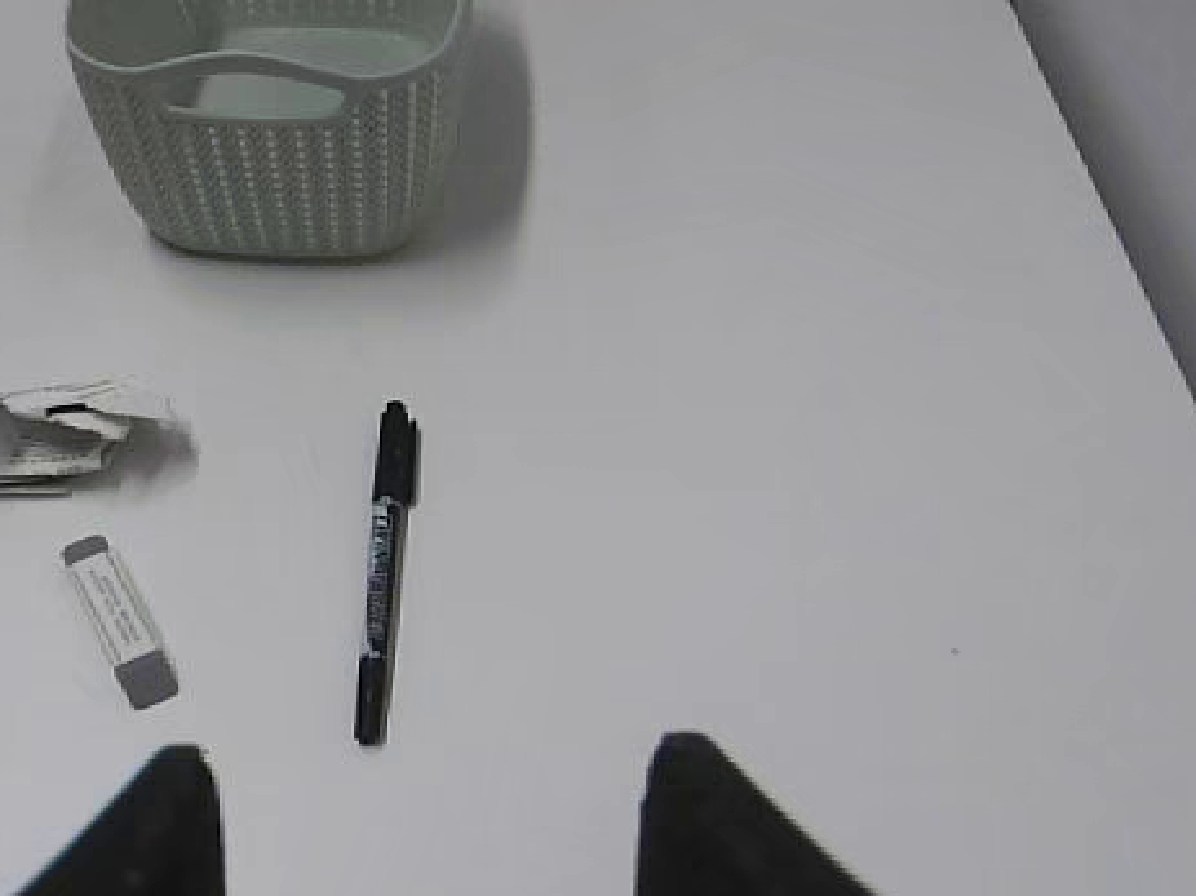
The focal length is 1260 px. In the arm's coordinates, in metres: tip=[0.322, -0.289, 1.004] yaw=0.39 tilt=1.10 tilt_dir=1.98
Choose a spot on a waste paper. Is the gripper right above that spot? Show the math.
Waste paper: at (45, 435)
Spot straight below the gripper: below the image
Offset right in the image ~ -0.138 m
Offset up in the image ~ 0.260 m
Image right, in the arm's axes = (cos(yaw), sin(yaw)) = (cos(0.39), sin(0.39)) = (0.925, 0.380)
Image up, in the arm's axes = (-sin(yaw), cos(yaw)) = (-0.380, 0.925)
Move = offset right * image right + offset up * image up = -0.138 * (0.925, 0.380) + 0.260 * (-0.380, 0.925) = (-0.226, 0.188) m
New position = tip + move = (0.322, -0.289) + (-0.226, 0.188) = (0.096, -0.101) m
Distance to move = sqrt((-0.226)**2 + 0.188**2) = 0.294 m
Lined up (within 0.02 m)? 0.294 >= 0.02, so no
